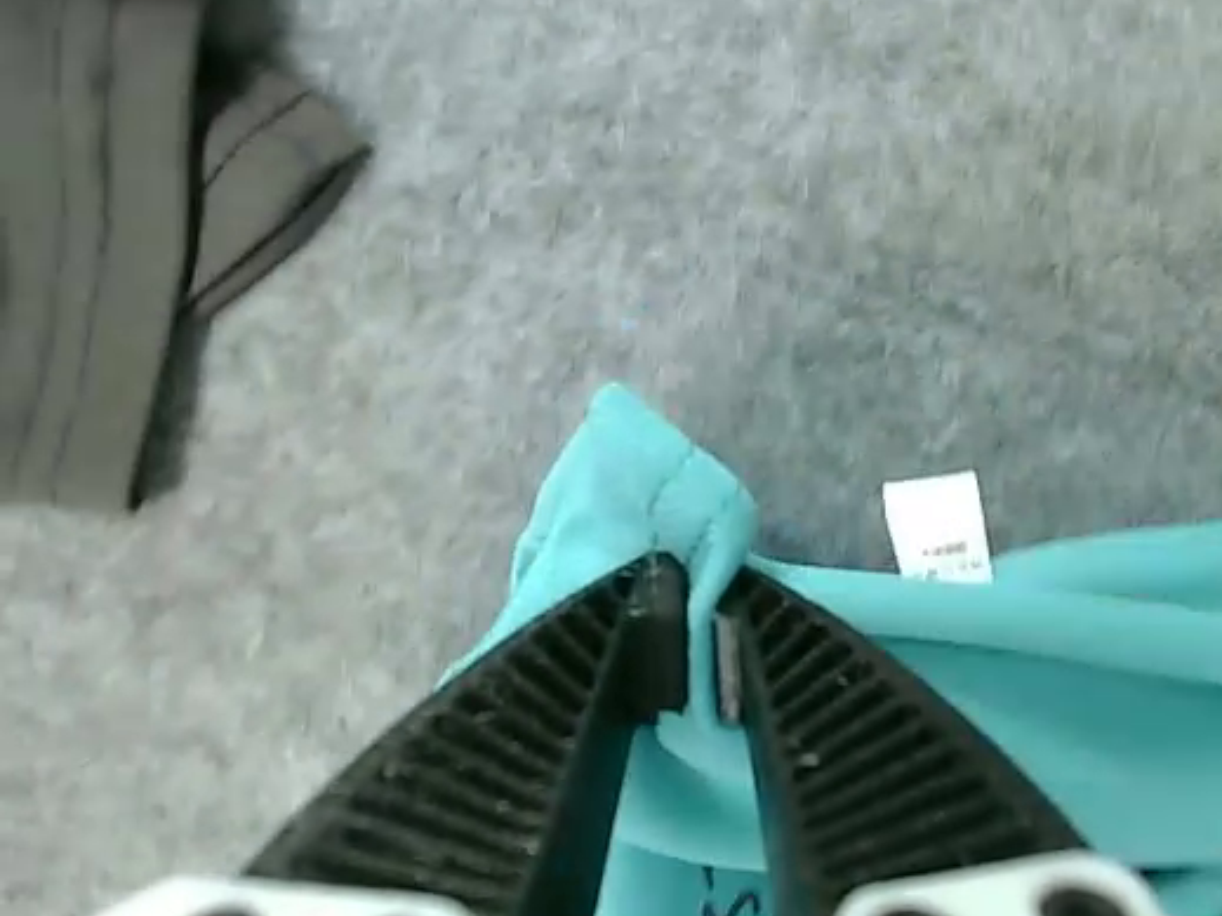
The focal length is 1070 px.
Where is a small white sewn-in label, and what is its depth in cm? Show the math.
Pixel: (940, 523)
Opposite edges: (890, 539), (983, 525)
Size in the image = √((983 − 890)² + (539 − 525)²) = 94 px
Actual size ≈ 1.7 cm
Distance = focal length × actual size / size in the image = 1070 × 1.7 / 94 = 19.4 cm
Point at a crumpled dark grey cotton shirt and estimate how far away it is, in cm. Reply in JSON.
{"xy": [95, 170], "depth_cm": 16.1}
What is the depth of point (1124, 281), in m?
0.182
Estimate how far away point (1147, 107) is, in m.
0.175
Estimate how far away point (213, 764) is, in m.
0.196
